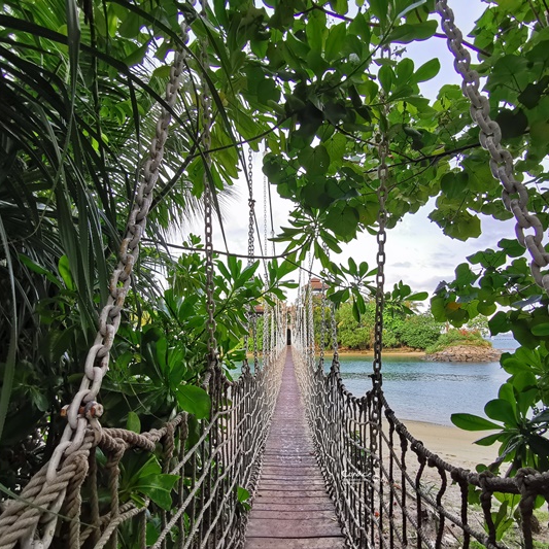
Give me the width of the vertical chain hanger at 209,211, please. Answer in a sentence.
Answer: The vertical chain hanger at 209,211 is roughly 0.1 feet across.
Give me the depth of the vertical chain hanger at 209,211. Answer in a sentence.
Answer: Seen from the camera, the vertical chain hanger at 209,211 lies at a depth of 8.8 feet.
